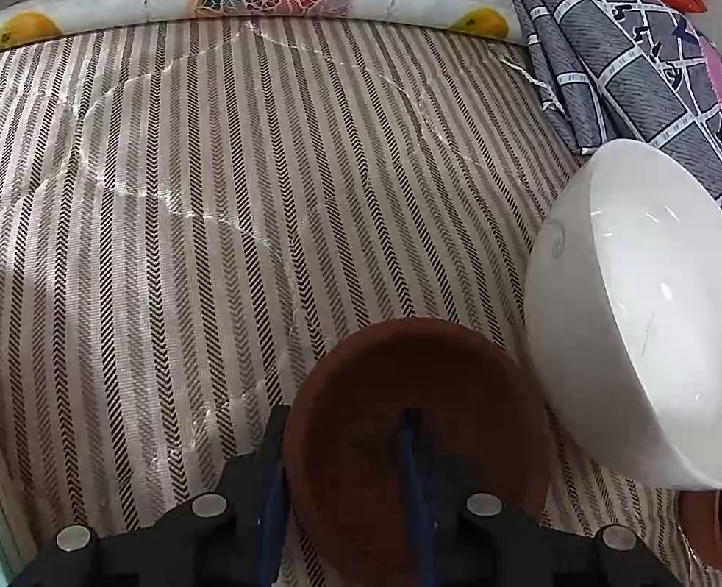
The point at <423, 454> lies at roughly 9.3 centimeters from the camera.
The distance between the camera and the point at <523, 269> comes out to 17.3 centimeters.
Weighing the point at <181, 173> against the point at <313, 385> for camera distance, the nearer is the point at <313, 385>.
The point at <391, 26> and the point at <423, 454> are 22.4 centimeters apart.
